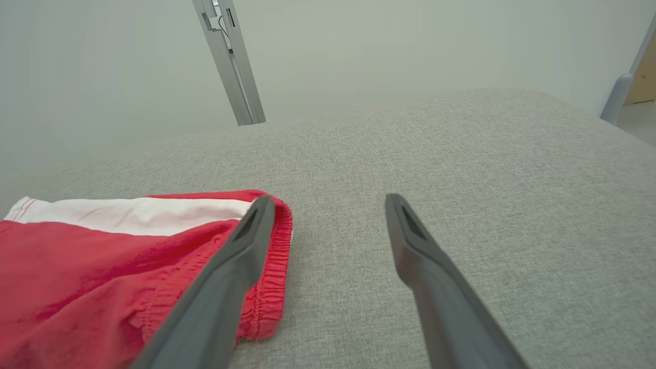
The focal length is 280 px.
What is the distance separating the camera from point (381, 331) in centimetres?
16.6

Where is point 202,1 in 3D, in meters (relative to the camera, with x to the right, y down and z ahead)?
(-0.259, -0.381, 0.555)

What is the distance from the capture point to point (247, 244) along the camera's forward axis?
8.3 centimetres

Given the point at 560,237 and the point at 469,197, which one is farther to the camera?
the point at 469,197

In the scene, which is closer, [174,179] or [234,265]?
[234,265]

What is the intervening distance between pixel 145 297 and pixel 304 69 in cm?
59.5

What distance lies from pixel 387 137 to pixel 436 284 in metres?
0.270

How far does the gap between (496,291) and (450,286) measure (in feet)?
0.448

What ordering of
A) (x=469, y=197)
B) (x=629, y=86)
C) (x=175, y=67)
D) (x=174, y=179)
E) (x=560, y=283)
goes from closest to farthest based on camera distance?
(x=560, y=283), (x=469, y=197), (x=174, y=179), (x=175, y=67), (x=629, y=86)

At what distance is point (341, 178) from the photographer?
274 mm

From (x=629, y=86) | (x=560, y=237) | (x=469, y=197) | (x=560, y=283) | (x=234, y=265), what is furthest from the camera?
(x=629, y=86)

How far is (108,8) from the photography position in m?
0.544

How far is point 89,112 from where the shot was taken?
2.212 ft

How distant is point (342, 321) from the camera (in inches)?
6.76

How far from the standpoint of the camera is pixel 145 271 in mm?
194

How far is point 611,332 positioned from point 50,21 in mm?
961

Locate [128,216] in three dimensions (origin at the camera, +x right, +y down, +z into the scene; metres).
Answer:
(-0.178, 0.029, 0.239)

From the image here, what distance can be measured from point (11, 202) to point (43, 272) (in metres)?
0.215

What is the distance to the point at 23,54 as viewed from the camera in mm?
579

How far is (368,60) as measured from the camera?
649mm

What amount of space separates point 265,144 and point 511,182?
0.268m

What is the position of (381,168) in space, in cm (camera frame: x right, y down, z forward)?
(5.3, -1.6, 28.1)
